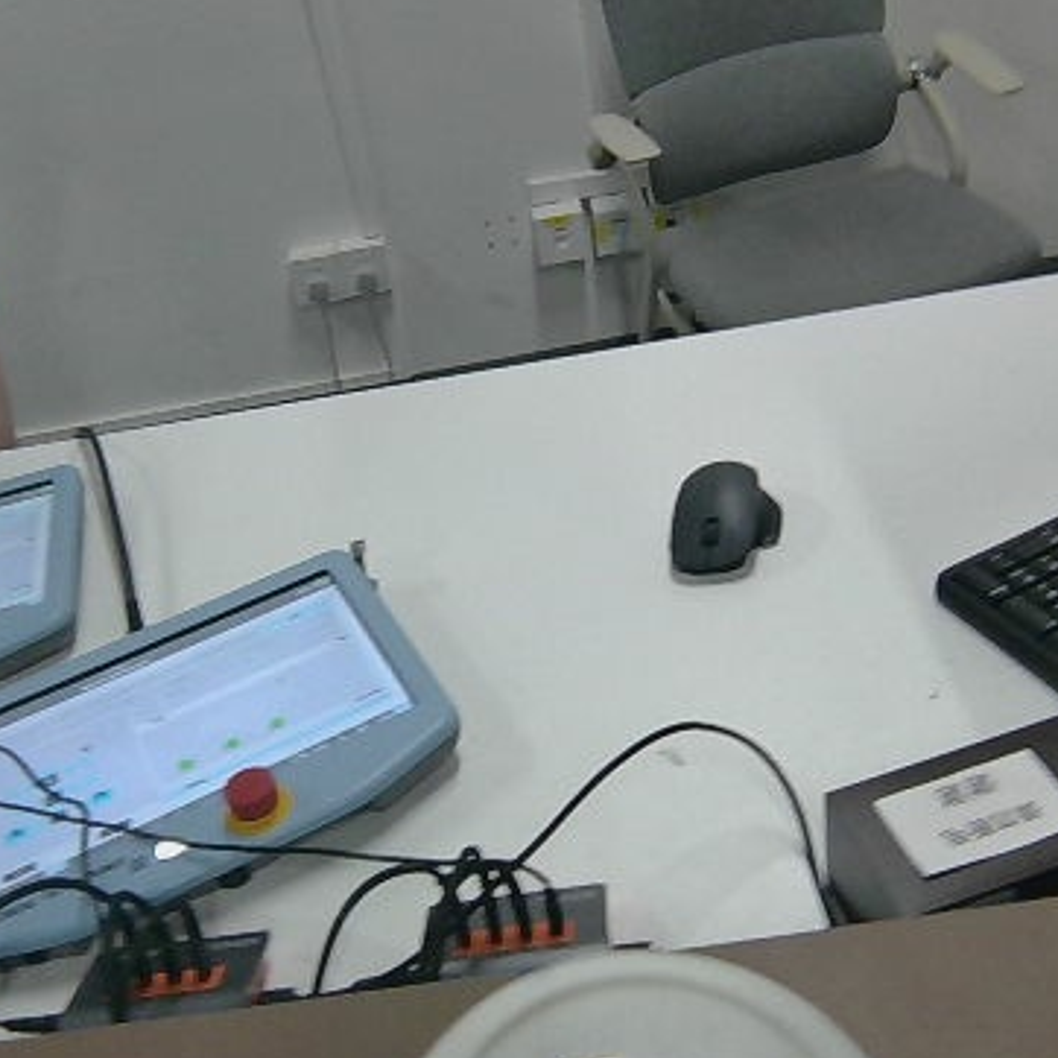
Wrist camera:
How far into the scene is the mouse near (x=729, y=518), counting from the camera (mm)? 883 millimeters
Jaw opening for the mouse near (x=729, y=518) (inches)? 2.9 inches
